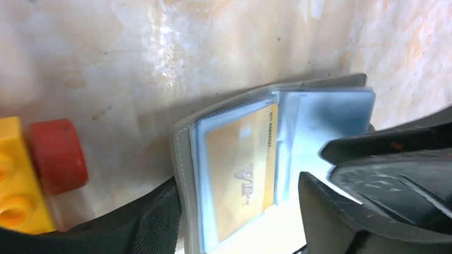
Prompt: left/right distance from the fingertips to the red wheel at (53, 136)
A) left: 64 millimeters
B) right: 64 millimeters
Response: A) left: 64 millimeters

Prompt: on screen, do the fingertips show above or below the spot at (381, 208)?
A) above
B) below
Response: A) above

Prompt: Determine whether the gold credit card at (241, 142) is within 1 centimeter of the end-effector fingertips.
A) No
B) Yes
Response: A) No

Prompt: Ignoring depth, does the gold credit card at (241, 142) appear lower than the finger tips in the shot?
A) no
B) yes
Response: A) no

